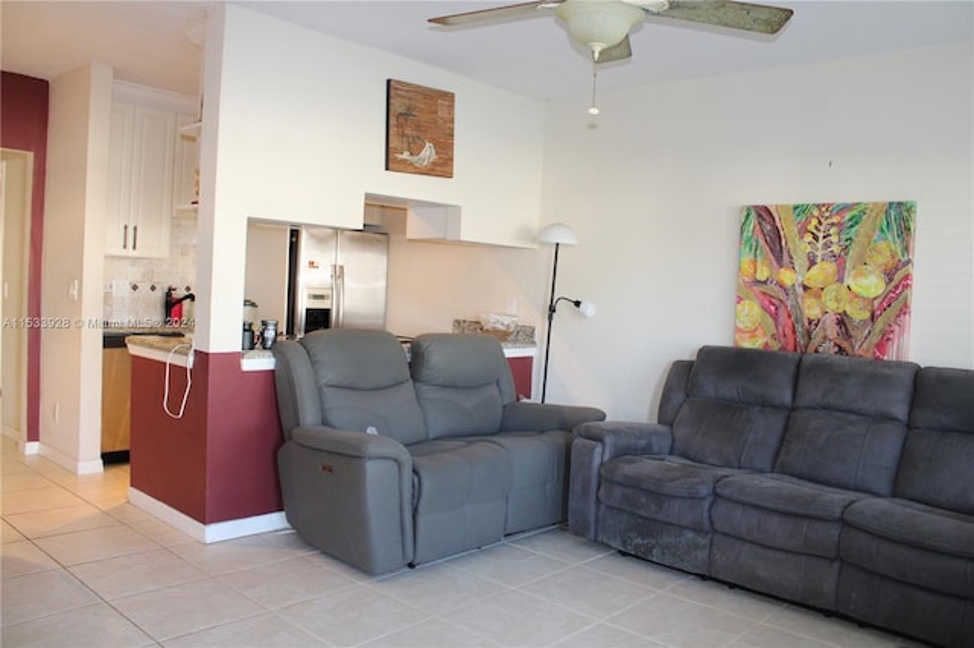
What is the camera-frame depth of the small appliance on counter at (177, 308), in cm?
593.4
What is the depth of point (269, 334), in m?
4.172
